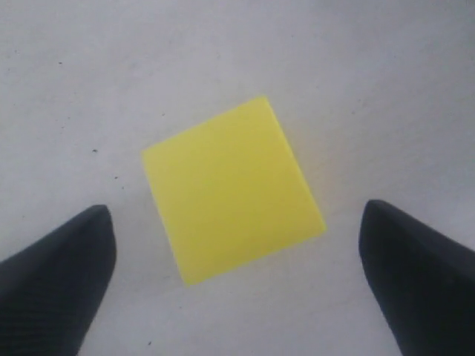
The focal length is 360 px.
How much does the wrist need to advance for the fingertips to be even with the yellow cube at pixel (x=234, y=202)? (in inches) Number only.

0.9

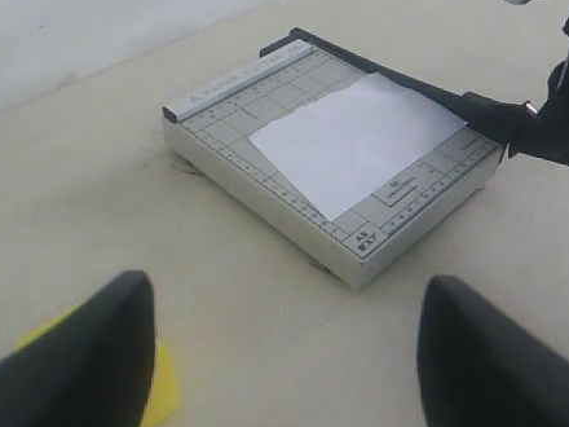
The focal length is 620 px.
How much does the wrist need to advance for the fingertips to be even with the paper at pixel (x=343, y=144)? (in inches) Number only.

14.9

